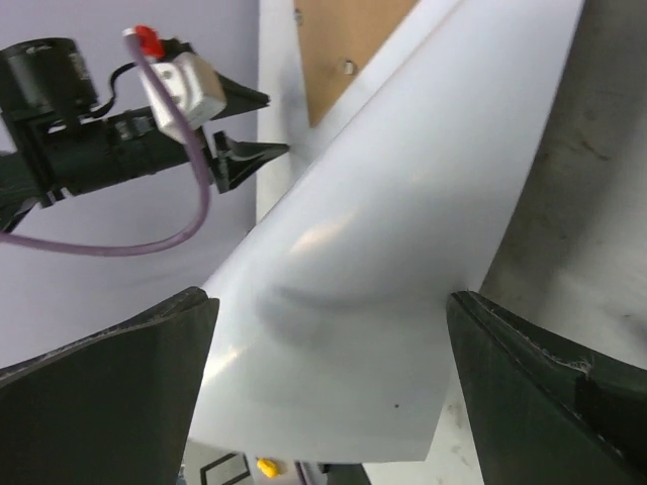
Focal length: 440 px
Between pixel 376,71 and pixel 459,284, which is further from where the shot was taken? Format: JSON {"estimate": "pixel 376,71"}
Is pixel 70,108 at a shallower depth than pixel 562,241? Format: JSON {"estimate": false}
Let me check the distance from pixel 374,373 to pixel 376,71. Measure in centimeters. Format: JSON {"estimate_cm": 19.5}
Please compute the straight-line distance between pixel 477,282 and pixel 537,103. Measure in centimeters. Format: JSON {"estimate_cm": 6.0}
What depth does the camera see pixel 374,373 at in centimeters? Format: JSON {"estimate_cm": 16.3}
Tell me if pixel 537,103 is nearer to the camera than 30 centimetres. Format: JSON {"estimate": true}
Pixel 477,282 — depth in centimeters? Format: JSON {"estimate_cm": 14.9}
